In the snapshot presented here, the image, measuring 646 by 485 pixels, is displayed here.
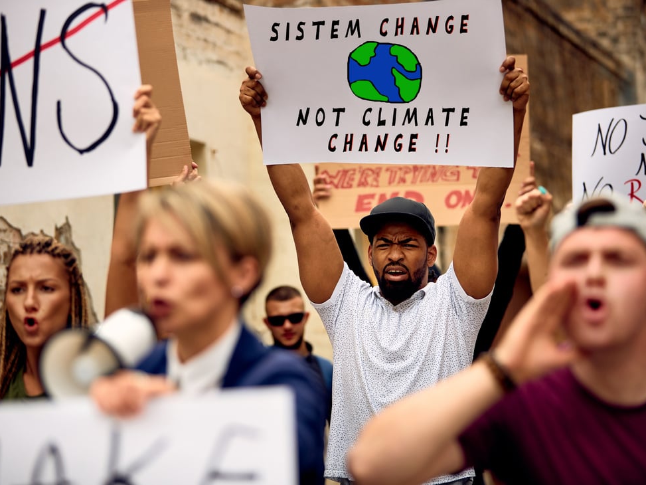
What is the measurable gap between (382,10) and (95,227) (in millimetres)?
3419

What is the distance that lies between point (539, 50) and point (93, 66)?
10750 mm

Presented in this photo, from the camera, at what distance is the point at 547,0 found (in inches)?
679

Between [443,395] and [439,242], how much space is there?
8.21 m

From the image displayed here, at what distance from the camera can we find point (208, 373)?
1989 millimetres

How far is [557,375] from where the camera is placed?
7.03 feet

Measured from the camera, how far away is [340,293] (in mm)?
3778

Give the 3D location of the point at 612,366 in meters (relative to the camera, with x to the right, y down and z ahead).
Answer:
(0.57, 0.24, 2.04)

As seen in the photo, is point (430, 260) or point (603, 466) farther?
point (430, 260)

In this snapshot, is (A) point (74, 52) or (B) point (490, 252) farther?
(B) point (490, 252)

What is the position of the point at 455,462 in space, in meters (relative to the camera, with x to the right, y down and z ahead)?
(0.27, 0.45, 2.09)

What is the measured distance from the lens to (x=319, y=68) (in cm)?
389

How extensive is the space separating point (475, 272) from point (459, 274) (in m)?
0.08

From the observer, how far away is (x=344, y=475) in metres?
3.51

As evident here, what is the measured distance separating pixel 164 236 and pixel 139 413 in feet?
1.11

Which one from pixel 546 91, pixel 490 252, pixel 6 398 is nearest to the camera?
pixel 6 398

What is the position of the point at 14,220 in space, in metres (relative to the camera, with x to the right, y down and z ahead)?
(-1.78, -0.13, 5.96)

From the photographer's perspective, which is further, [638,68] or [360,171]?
[638,68]

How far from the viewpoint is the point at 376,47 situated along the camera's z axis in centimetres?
389

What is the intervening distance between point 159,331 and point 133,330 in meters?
0.12

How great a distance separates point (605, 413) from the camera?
6.64 feet

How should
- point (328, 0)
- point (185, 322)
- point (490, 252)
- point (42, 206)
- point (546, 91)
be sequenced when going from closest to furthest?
point (185, 322), point (490, 252), point (42, 206), point (328, 0), point (546, 91)

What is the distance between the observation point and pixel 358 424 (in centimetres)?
356
